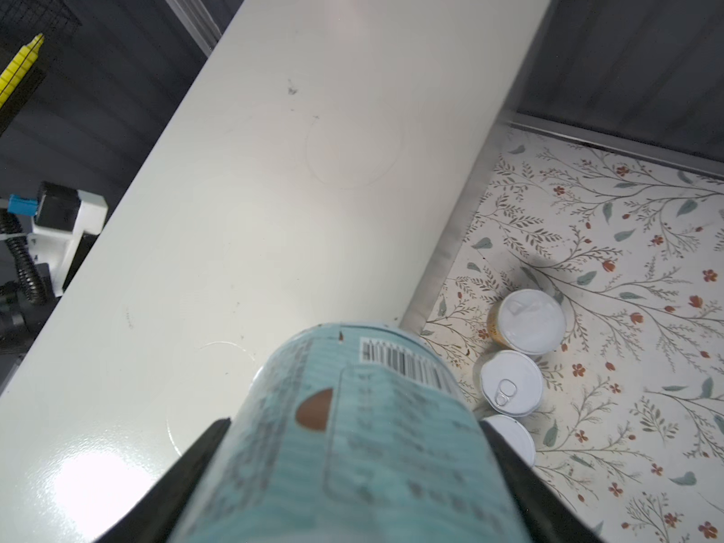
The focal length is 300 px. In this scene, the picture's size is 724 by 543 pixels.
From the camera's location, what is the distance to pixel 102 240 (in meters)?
0.205

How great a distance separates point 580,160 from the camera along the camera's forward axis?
1.642ft

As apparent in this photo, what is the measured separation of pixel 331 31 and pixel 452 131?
0.368 feet

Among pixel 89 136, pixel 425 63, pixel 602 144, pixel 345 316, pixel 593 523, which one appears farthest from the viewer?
pixel 89 136

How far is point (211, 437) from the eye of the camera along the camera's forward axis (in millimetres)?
83

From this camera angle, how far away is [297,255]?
0.569ft

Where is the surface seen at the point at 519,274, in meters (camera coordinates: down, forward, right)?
(0.004, 0.480, 0.242)

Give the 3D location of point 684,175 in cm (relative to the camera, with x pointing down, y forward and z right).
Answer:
(-13.3, 46.6, 47.8)

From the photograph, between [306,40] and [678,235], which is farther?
[678,235]

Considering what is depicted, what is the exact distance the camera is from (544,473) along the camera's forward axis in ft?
1.378

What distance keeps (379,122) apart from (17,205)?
0.308m

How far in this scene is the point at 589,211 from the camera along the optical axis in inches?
18.93

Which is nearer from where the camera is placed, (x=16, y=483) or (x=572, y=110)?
(x=16, y=483)

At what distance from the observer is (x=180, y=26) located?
68.4 centimetres

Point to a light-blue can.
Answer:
[357,460]

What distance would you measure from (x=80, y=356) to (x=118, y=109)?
677mm

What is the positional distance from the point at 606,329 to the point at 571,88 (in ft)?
1.132

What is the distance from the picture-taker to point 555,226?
1.594ft
